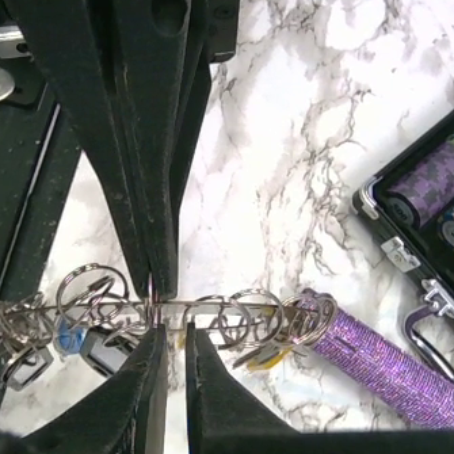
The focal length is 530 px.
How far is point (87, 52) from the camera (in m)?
0.119
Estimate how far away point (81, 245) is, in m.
0.406
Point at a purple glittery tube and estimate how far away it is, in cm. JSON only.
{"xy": [434, 403], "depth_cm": 37.3}
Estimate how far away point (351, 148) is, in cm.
45.1
